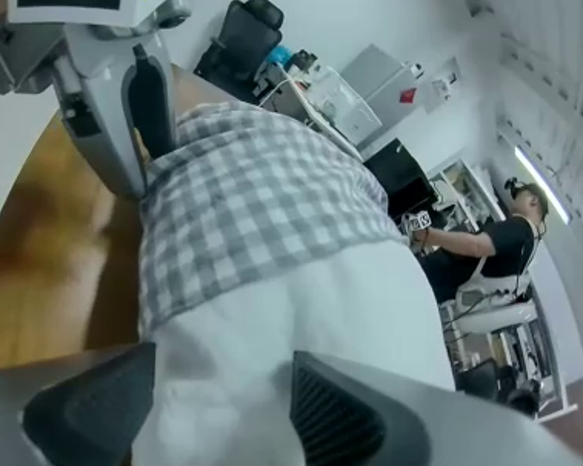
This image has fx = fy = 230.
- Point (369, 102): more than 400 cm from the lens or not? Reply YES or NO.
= NO
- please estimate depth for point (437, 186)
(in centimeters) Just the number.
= 195.5
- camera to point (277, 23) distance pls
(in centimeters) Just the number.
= 140.0
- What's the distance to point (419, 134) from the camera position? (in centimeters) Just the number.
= 260.6
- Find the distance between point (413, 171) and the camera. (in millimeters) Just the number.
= 1424
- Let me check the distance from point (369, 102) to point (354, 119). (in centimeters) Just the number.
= 56.2
